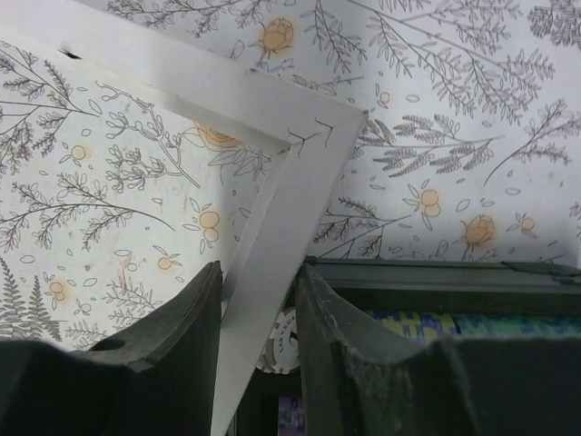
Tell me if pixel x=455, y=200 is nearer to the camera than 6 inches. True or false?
False
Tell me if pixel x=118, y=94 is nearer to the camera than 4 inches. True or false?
False
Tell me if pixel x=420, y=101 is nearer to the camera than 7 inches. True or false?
False
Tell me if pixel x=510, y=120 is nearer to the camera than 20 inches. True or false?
True
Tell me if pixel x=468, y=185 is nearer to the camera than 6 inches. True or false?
False
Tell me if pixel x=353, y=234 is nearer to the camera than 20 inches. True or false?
True
